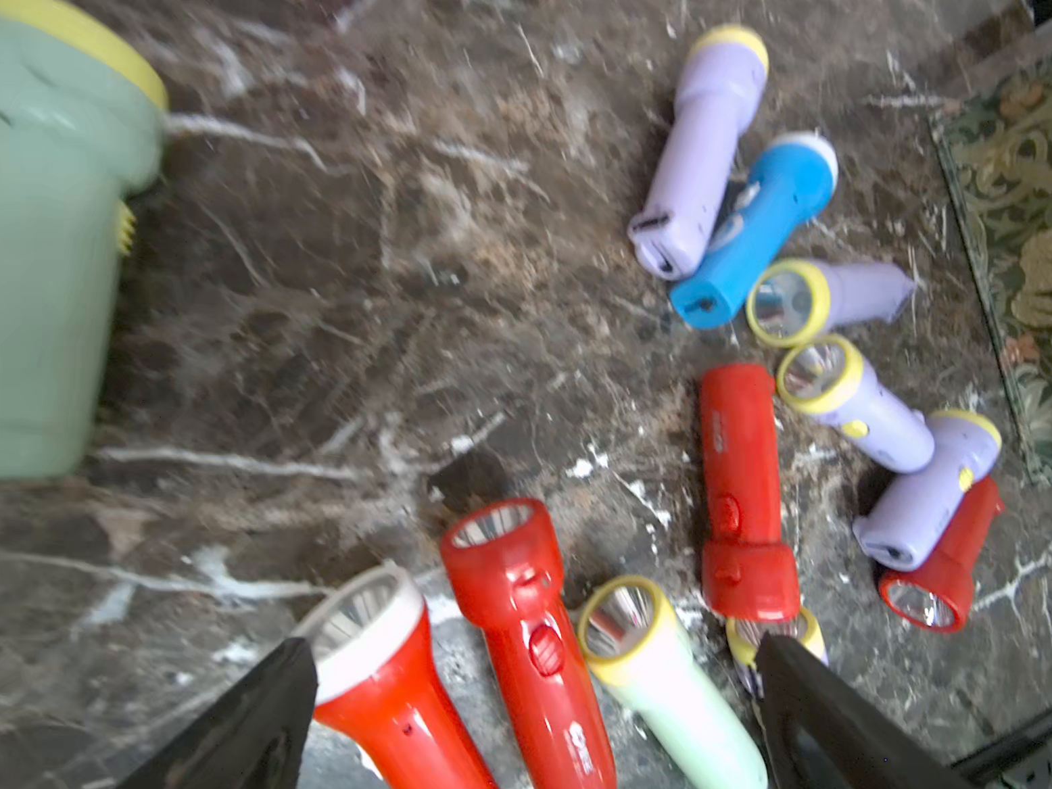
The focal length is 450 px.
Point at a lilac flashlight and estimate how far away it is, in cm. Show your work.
Location: (726, 69)
Opposite edges: (667, 140), (731, 162)
Span in pixels = √((731 - 667)² + (162 - 140)²) = 68 px
Actual span ≈ 3.5 cm
Distance = focal length · actual span / span in pixels = 450 · 3.5 / 68 = 23.2 cm
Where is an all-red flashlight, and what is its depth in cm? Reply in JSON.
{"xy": [749, 562], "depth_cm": 22.2}
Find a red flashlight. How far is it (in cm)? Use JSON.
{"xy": [501, 553], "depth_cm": 16.3}
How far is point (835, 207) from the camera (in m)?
0.33
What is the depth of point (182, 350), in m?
0.16
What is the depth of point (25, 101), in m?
0.12
